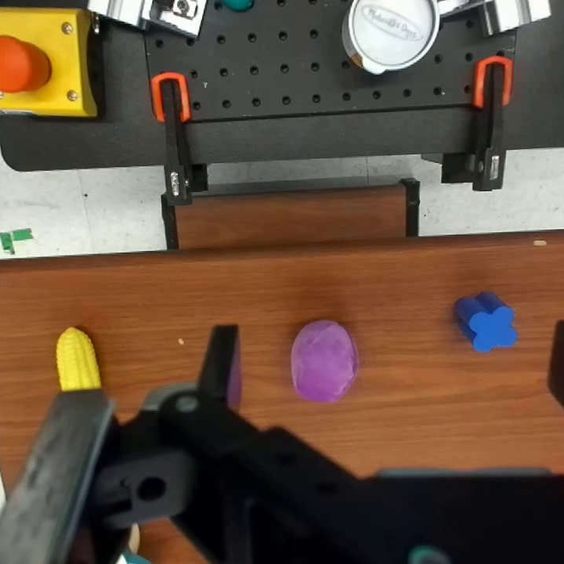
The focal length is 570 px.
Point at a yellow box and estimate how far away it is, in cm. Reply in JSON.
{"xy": [68, 56], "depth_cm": 42.4}
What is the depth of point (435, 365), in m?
0.518
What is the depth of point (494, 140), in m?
0.454
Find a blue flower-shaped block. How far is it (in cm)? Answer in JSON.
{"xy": [486, 322], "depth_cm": 45.4}
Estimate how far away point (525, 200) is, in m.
1.230
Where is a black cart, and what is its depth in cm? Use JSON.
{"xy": [327, 137], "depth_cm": 46.7}
